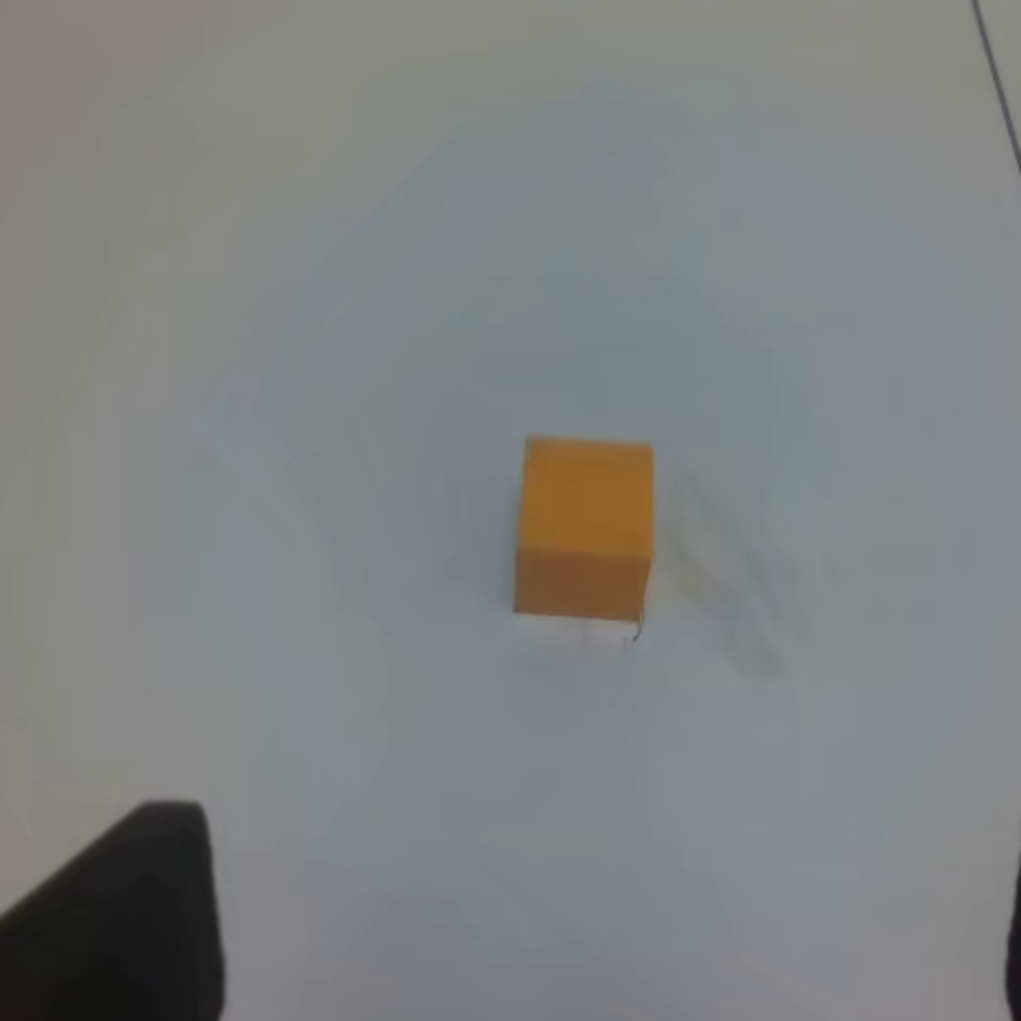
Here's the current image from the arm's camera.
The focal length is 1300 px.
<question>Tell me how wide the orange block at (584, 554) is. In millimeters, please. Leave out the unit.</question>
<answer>36</answer>
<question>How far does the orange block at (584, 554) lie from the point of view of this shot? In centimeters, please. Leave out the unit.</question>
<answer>35.1</answer>
